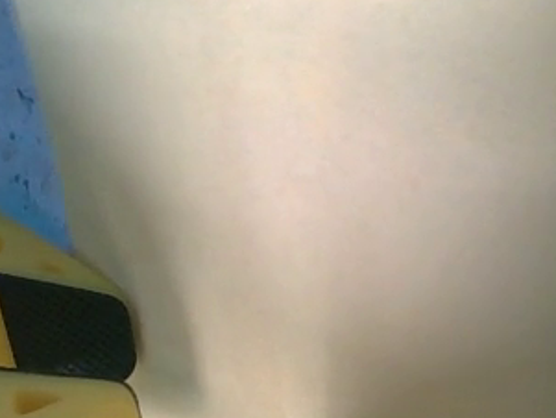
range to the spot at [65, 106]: 0.131m.
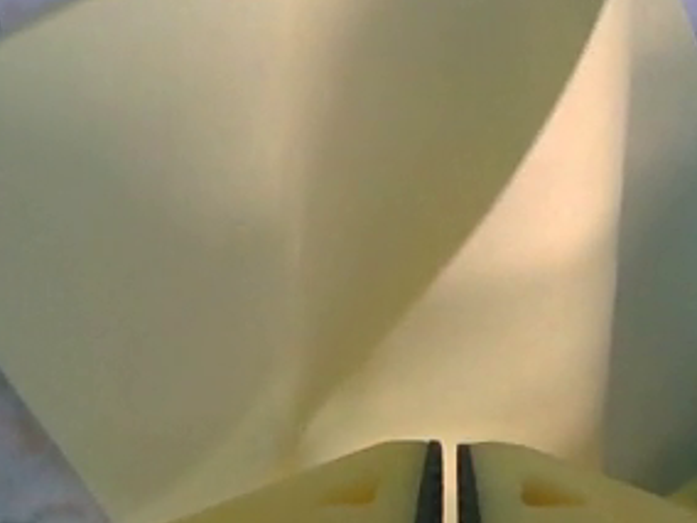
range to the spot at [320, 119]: 0.106m.
